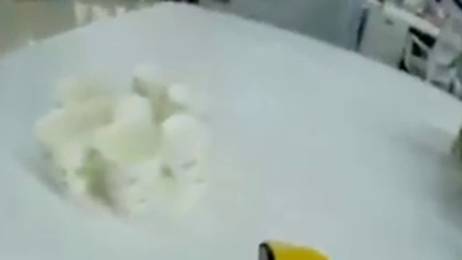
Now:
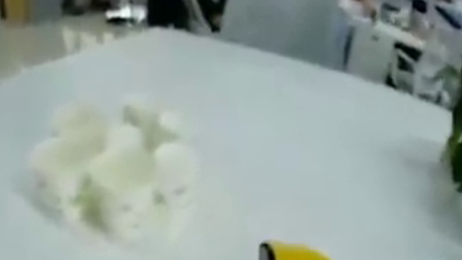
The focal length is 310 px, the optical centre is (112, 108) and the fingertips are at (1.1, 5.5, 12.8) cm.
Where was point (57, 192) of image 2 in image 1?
[62, 164]
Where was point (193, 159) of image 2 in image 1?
[202, 134]
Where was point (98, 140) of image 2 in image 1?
[105, 112]
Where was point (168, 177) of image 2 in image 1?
[176, 150]
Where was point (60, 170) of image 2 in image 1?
[65, 141]
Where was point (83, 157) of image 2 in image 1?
[89, 128]
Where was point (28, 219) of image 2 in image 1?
[33, 192]
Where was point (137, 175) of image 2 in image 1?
[144, 147]
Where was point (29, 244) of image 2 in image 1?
[34, 218]
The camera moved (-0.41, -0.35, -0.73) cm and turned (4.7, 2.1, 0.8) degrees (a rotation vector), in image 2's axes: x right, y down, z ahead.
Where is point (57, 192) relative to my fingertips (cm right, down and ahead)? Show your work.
Same point in image 1: (62, 164)
Lens distortion: small
Without the rotation = (62, 164) rotated by (-4.7, -2.1, -0.8) degrees = (50, 192)
Parallax in x = 50 - 57 = -7 px, too small to triangulate
Depth by eye ~ 32.6 cm
Right of the camera ~ -6.0 cm
Down from the camera ~ 9.1 cm
From the fingertips = (right, down, depth) - fingertips = (-6.0, 9.1, 32.6) - (1.1, 5.5, 12.8) = (-7.1, 3.6, 19.8) cm
Between the fingers? no
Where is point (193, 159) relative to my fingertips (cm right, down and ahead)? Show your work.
Same point in image 1: (202, 134)
Lens distortion: small
Without the rotation = (202, 134) rotated by (-4.7, -2.1, -0.8) degrees = (191, 158)
Parallax in x = 191 - 193 = -2 px, too small to triangulate
Depth by eye ~ 32.9 cm
Right of the camera ~ 8.8 cm
Down from the camera ~ 5.6 cm
From the fingertips = (right, down, depth) - fingertips = (8.8, 5.6, 32.9) - (1.1, 5.5, 12.8) = (7.7, 0.1, 20.1) cm
Between the fingers? no
